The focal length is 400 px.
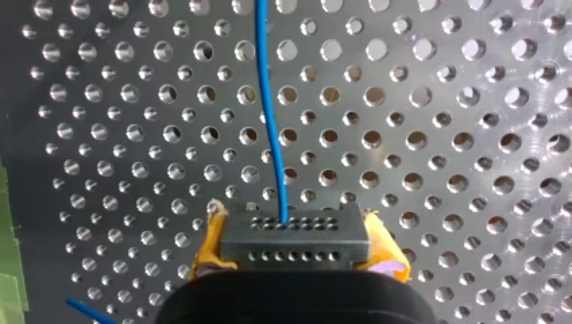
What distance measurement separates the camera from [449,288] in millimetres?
209

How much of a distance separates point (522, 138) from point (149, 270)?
205 millimetres

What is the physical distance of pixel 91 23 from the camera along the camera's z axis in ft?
0.64

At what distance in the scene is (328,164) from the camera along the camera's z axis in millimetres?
198

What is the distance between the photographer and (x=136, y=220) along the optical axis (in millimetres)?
226

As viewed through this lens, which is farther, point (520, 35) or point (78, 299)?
point (78, 299)

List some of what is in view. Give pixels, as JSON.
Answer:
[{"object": "connector", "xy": [293, 234]}, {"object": "cable", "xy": [267, 101]}]

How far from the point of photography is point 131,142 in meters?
0.21

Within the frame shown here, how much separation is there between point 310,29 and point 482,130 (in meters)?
0.09

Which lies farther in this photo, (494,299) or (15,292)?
(15,292)

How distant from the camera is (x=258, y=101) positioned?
19.4cm

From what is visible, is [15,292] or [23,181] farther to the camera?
[15,292]

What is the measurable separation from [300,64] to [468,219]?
10.9 cm

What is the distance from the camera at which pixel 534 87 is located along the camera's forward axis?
0.569ft

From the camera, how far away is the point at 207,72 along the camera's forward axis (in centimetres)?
19.4

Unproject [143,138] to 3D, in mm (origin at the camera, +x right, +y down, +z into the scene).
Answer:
(-74, -18, 209)

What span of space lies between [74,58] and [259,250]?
15.0cm

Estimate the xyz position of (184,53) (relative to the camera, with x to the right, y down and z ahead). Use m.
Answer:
(-0.049, -0.057, 0.192)
